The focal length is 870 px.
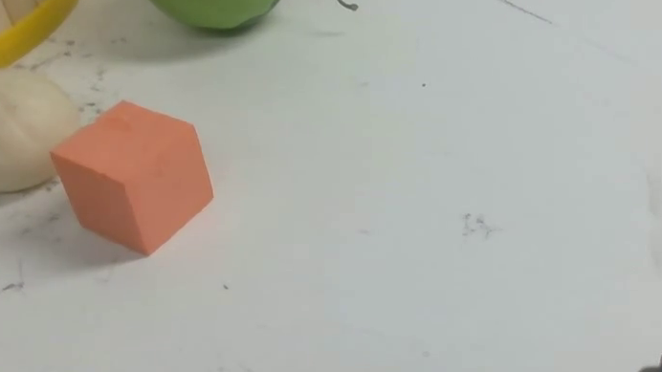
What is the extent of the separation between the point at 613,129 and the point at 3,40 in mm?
276

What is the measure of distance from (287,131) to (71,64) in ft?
0.39

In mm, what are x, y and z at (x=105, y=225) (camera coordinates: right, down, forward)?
(-80, 14, 319)

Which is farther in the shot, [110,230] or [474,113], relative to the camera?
[474,113]

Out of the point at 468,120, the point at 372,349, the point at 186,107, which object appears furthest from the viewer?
the point at 186,107

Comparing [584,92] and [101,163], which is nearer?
[101,163]

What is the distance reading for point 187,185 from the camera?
1.047 ft

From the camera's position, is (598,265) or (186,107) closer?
(598,265)

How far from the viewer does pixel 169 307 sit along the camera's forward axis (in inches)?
11.67

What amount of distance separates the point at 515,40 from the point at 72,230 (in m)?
0.21

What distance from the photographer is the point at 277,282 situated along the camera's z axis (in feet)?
0.98

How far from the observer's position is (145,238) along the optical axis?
0.31 meters

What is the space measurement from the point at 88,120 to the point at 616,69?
0.23 metres

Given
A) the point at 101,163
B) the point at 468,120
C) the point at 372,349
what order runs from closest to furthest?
the point at 372,349 → the point at 101,163 → the point at 468,120

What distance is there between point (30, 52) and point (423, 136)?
20.0cm

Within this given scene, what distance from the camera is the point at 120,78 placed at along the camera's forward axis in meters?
0.41

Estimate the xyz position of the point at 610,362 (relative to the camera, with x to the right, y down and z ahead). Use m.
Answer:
(0.085, 0.054, 0.256)

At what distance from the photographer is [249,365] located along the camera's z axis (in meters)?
0.27

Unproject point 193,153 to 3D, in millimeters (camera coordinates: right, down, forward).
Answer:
(-49, -11, 317)

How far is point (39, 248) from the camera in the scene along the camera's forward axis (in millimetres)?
327

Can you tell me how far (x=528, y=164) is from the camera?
0.33 metres

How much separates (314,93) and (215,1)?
6.0 cm

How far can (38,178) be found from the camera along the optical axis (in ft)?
1.13
